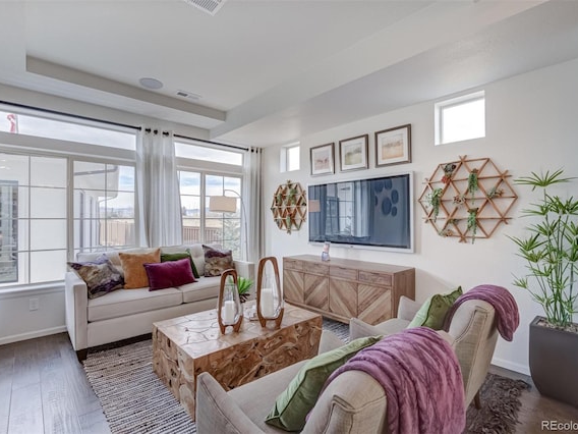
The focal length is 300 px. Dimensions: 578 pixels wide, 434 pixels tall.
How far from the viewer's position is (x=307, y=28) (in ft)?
7.95

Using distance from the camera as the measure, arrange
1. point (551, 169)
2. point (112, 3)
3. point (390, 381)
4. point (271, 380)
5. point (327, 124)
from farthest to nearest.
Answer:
1. point (327, 124)
2. point (551, 169)
3. point (112, 3)
4. point (271, 380)
5. point (390, 381)

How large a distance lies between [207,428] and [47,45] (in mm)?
3252

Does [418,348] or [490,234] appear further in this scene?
[490,234]

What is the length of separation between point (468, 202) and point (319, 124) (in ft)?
6.37

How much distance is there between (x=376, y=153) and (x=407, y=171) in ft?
1.57

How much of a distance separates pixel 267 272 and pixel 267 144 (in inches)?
117

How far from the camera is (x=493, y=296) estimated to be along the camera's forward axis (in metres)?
1.63

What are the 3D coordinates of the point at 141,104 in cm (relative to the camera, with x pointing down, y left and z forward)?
(-137, 179, 362)

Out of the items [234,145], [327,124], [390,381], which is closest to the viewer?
[390,381]

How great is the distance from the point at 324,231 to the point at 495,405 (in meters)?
2.59

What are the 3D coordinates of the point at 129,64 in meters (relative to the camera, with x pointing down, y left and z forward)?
(-1.51, 1.58, 2.95)

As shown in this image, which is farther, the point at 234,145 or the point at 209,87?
the point at 234,145

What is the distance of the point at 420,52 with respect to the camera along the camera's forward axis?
2227mm

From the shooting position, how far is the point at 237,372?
203 cm

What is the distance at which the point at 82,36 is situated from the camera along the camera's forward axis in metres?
2.46

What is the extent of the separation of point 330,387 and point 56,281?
153 inches

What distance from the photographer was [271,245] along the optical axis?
5.21 m

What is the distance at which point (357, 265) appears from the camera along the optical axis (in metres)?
3.49

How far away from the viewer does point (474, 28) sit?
1.98 meters

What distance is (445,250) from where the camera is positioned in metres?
3.08

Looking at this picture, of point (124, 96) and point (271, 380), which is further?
point (124, 96)

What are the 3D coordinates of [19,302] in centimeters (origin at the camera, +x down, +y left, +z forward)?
(90, 285, 312)
